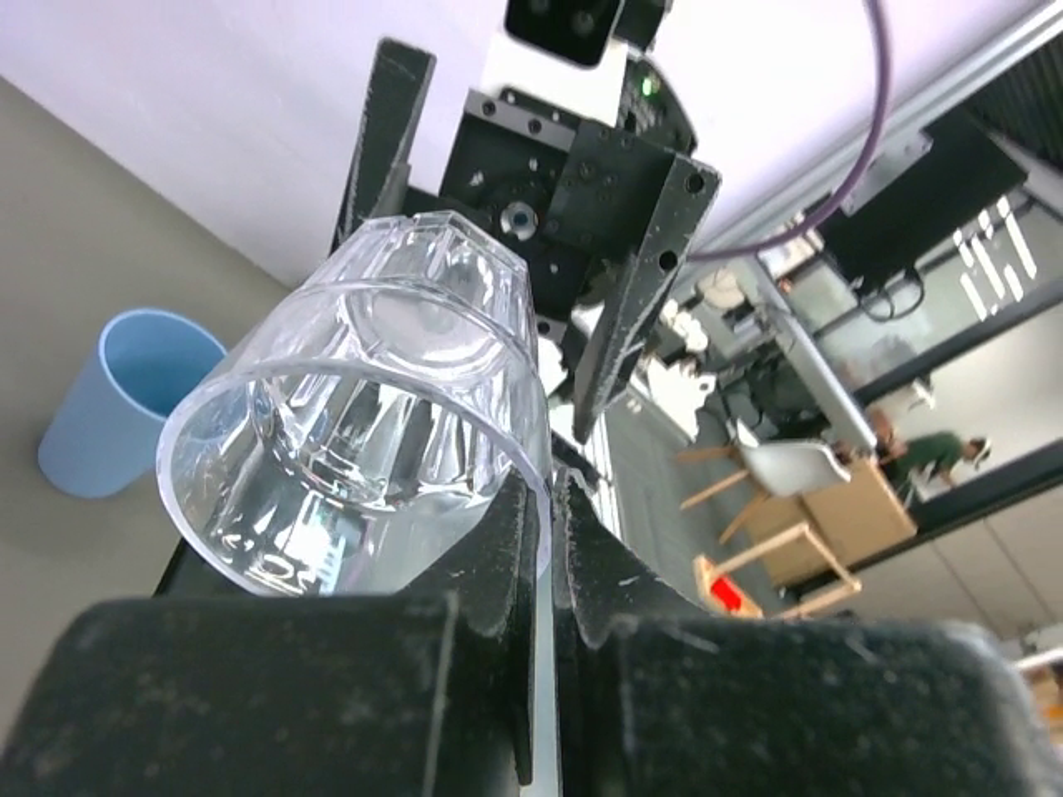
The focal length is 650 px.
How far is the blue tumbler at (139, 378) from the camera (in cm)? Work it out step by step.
True span ≈ 14.5 cm
Endpoints: (66, 492), (180, 316)
Apparent span = √((180 − 66)² + (492 − 316)²) = 210 px
Depth = focal length × true span / apparent span = 650 × 14.5 / 210 = 44.9 cm
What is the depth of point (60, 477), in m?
0.436
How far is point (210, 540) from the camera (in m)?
0.143
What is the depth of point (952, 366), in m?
4.398
